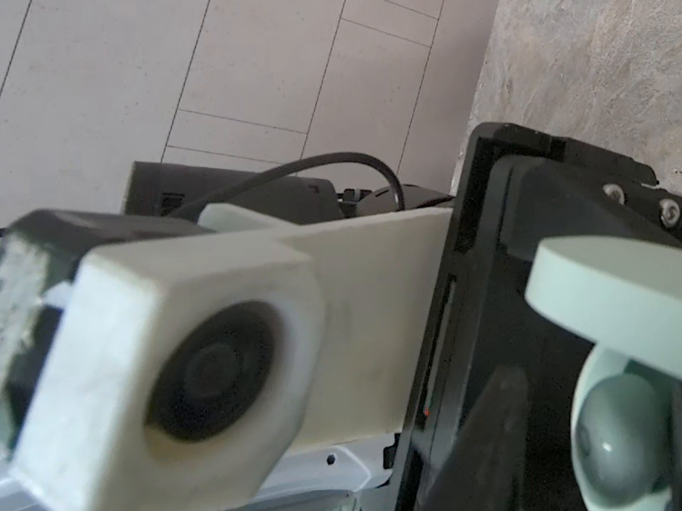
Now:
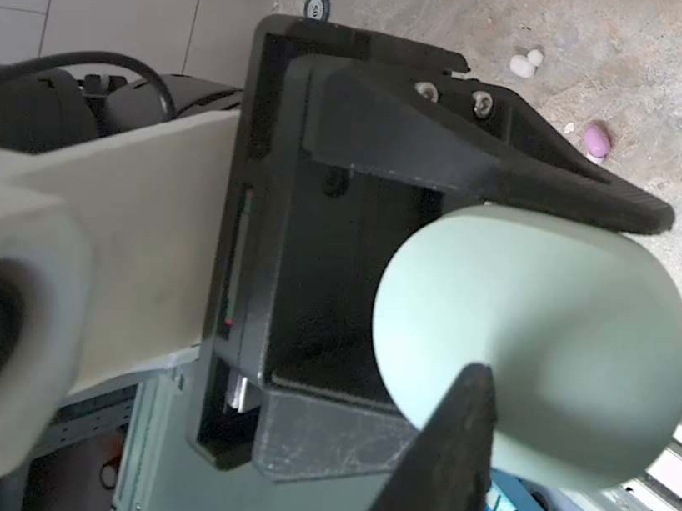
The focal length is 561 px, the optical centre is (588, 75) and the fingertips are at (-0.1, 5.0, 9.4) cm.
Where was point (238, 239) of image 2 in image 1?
[440, 330]
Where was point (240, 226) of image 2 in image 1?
[443, 316]
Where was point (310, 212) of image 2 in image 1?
[502, 308]
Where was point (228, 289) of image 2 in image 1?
[428, 380]
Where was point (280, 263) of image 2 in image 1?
[473, 355]
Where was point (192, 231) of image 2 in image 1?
[404, 315]
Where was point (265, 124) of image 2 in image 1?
[471, 222]
